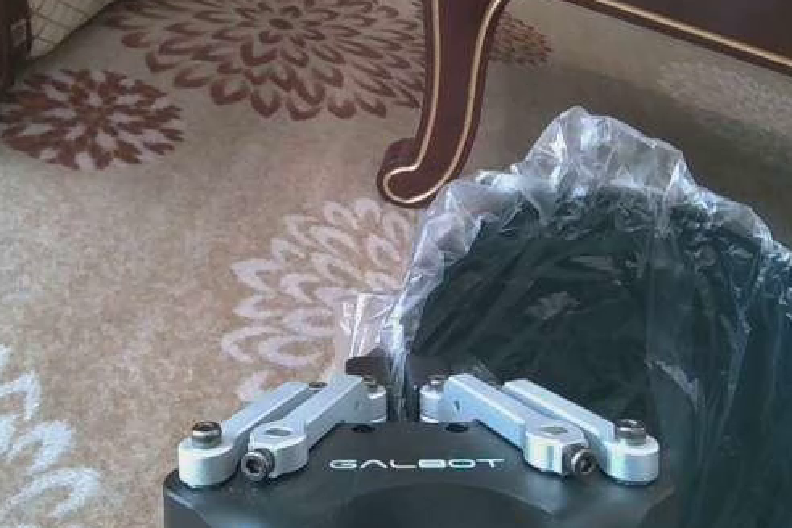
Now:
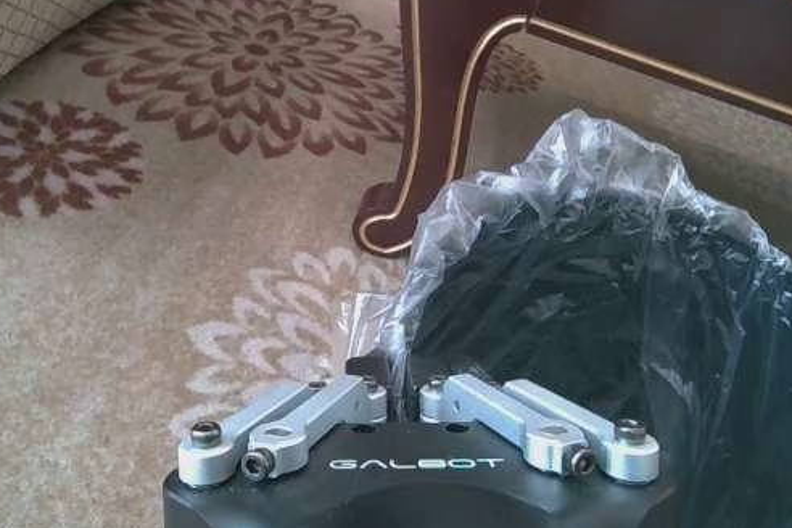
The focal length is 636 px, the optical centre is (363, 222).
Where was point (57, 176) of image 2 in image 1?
[107, 134]
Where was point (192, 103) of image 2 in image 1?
[224, 72]
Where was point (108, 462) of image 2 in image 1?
[170, 371]
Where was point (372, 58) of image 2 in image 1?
[389, 32]
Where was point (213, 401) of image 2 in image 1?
[257, 325]
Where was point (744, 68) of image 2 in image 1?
[733, 19]
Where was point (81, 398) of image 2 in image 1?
[143, 319]
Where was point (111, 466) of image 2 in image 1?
[173, 374]
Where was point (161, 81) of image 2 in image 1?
[195, 52]
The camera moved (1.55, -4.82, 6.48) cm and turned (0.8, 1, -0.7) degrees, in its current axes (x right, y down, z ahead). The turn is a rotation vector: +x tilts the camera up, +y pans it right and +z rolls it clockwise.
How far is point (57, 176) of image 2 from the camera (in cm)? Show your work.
Match in image 1: (107, 134)
Lens distortion: small
Corrected for the turn = (107, 134) rotated by (-0.8, -1, 0.7) degrees = (96, 139)
Shift in x = 96 - 57 = 39 px
Pixels from centre = 96 - 363 = -267 px
Depth = (focal length × move right - pixels from centre × move ahead) / shift = (636 × 1.55 - (-267) × 6.48) / 39 = (985.8 - (-1730.16)) / 39 = 2715.96 / 39 = 69.6 cm
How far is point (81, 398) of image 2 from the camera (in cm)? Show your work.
Match in image 1: (143, 319)
Lens distortion: small
Corrected for the turn = (143, 319) rotated by (-0.8, -1, 0.7) degrees = (129, 326)
Shift in y = 326 - 398 = -72 px
Pixels from centre = 326 - 222 = 104 px
Depth = (focal length × move down - pixels from centre × move ahead) / shift = (636 × (-4.82) - 104 × 6.48) / (-72) = (-3065.52 - 673.92) / (-72) = -3739.44 / (-72) = 51.9 cm
